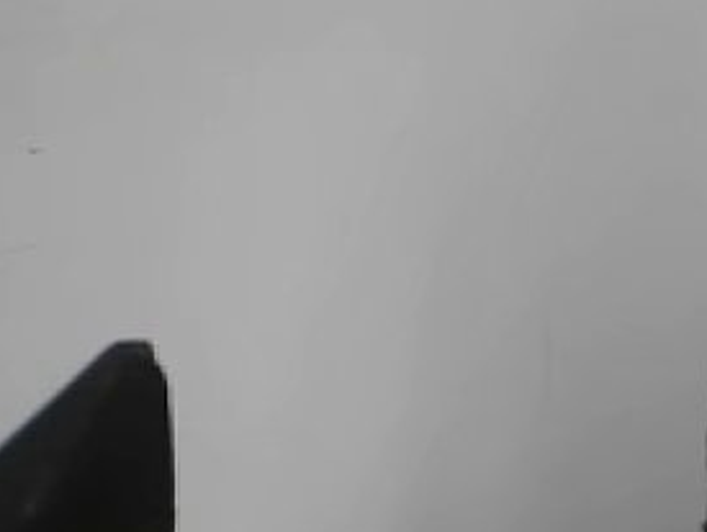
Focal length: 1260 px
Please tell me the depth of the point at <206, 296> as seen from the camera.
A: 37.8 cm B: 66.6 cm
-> A: 37.8 cm
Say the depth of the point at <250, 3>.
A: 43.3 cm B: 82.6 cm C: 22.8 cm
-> A: 43.3 cm
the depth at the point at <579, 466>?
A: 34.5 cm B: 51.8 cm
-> A: 34.5 cm
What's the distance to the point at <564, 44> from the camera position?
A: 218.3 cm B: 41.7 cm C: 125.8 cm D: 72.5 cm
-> B: 41.7 cm
